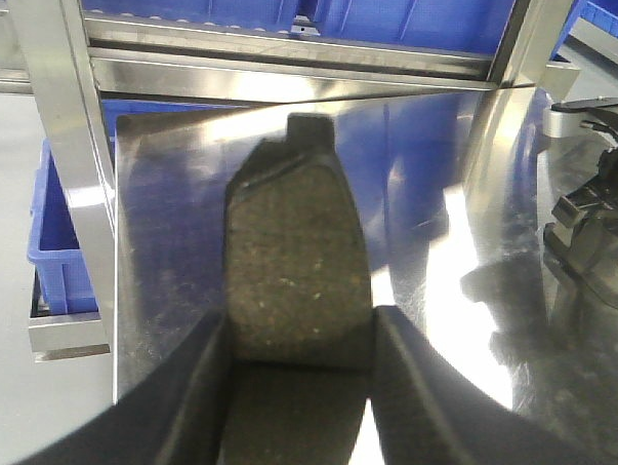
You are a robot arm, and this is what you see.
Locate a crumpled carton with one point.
not in frame

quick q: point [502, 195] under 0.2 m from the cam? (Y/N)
N

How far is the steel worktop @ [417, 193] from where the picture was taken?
0.538 m

